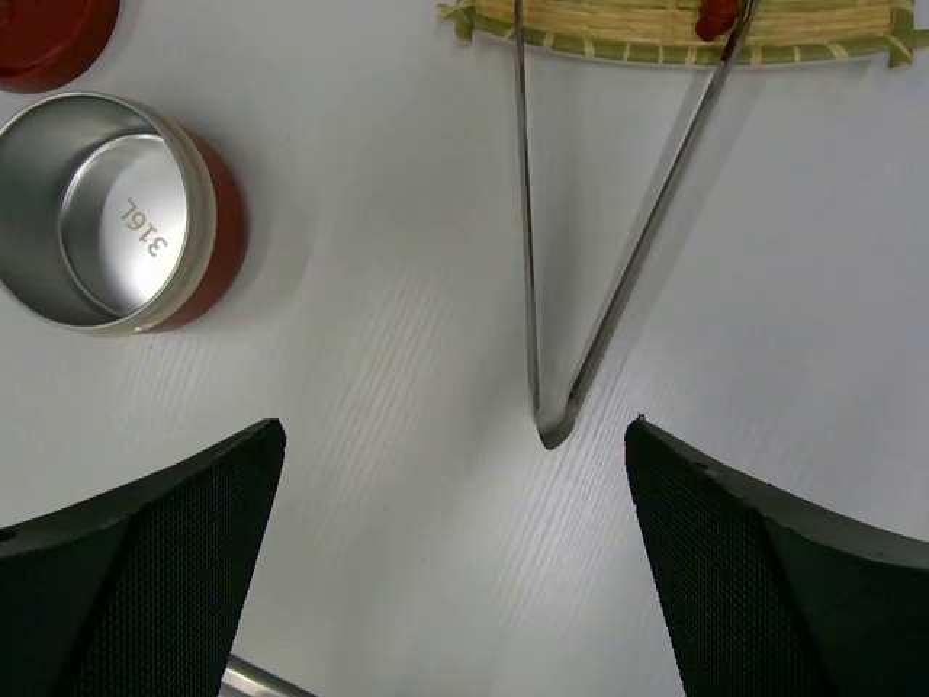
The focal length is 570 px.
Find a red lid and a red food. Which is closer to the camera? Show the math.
Red lid: pixel (52, 39), depth ≈ 30.8 cm
Red food: pixel (711, 28), depth ≈ 26.6 cm
Compare the depths: 26.6 < 30.8
Closer to the camera: red food
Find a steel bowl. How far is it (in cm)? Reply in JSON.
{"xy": [124, 214], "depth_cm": 31.4}
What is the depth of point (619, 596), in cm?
30.0
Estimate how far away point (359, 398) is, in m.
0.31
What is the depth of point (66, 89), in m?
0.32
